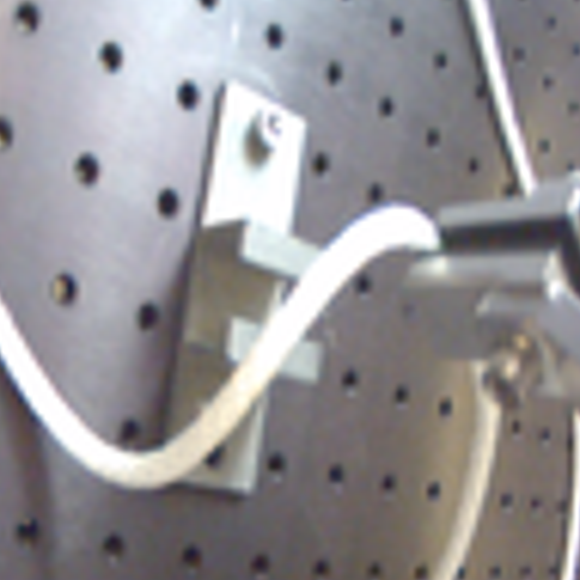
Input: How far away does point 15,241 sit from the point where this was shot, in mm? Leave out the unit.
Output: 149
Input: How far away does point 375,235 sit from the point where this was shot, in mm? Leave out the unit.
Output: 124
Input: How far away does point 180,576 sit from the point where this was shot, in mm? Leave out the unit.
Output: 176
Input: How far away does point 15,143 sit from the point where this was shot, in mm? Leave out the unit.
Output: 149
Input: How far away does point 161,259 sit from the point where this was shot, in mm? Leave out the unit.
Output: 172
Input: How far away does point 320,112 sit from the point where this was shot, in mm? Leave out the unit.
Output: 202
